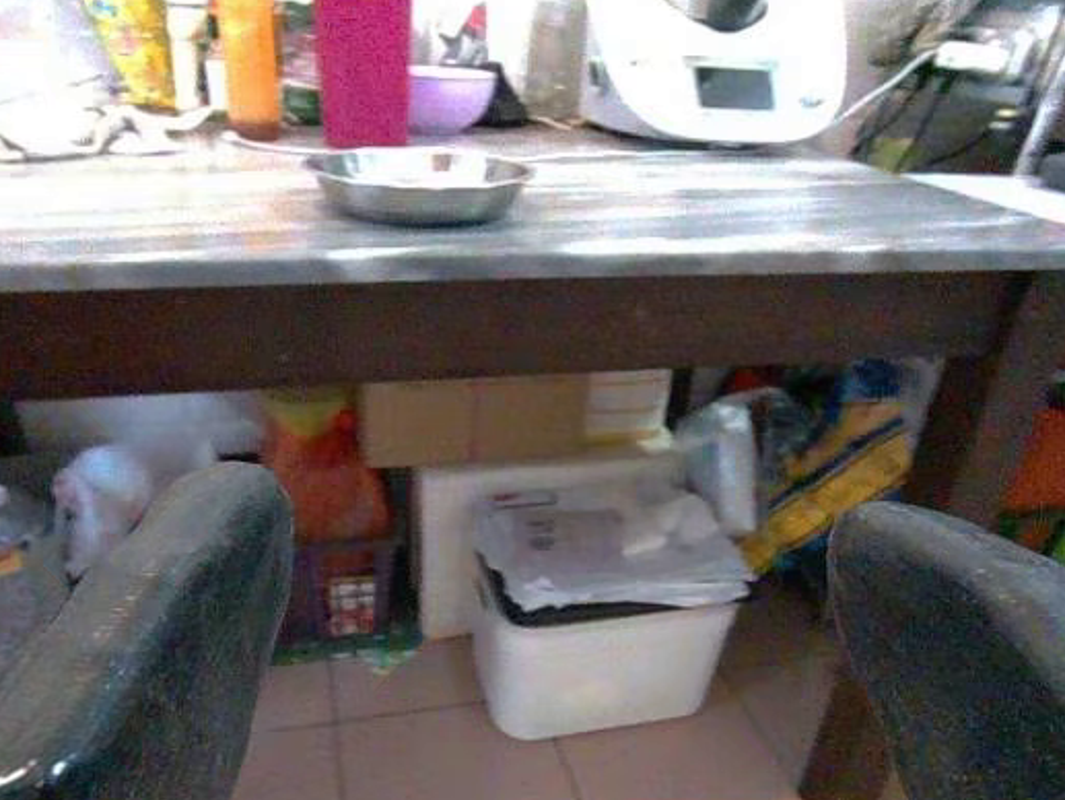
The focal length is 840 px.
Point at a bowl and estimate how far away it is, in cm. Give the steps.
Location: (425, 188)
Edges: (320, 186), (522, 186)
Span in pixels = 522 − 320 = 202 px
Actual span ≈ 12.9 cm
Distance = focal length × actual span ÷ span in pixels = 840 × 12.9 ÷ 202 = 53.6 cm
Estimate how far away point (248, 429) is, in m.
1.16
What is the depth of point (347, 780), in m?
0.99
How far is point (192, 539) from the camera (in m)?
0.08
